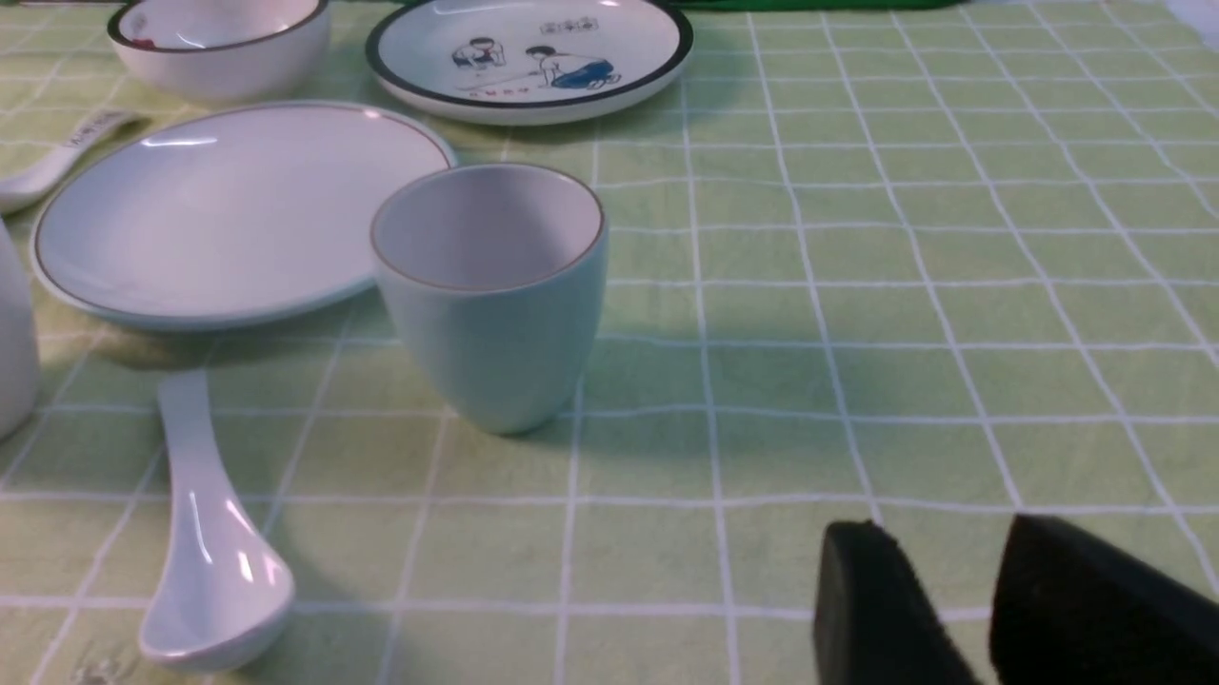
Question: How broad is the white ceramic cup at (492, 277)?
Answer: 67mm

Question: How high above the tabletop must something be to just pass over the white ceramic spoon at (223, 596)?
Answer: 22mm

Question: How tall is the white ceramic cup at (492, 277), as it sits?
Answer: 76mm

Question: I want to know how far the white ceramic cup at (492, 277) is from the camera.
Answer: 318mm

